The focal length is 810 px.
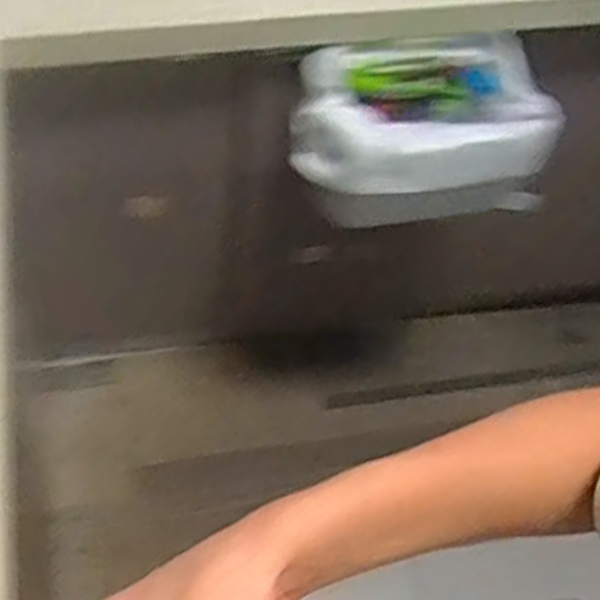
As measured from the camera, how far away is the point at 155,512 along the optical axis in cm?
152.1

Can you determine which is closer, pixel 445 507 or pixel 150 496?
pixel 445 507

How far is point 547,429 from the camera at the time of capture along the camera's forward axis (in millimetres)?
402

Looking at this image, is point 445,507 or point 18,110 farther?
point 18,110

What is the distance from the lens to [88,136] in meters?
1.50

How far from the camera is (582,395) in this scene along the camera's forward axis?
16.29 inches

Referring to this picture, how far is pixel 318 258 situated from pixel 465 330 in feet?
1.39

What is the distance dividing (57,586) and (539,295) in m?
1.14

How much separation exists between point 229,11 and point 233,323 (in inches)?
26.83

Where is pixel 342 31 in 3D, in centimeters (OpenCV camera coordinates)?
(5.0, -34.8, 115.0)

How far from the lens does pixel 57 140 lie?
1.53 metres

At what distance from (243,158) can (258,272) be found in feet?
1.02

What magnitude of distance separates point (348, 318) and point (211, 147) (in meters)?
0.52

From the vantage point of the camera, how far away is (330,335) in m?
1.82

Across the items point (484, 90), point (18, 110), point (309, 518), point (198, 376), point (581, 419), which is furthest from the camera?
point (198, 376)

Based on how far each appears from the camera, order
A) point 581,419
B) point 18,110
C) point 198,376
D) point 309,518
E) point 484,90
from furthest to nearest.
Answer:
point 198,376 > point 18,110 > point 484,90 > point 581,419 > point 309,518

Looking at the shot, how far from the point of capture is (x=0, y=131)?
0.92 m

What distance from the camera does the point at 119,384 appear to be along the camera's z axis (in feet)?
5.33

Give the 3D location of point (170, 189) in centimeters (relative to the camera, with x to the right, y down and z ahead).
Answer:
(-24.6, -20.4, 154.3)

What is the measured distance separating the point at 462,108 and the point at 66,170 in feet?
2.71

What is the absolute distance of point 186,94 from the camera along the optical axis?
4.383 ft

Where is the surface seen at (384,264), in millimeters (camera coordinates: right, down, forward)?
(155, -62, 1600)

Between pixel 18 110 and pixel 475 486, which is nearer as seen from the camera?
pixel 475 486
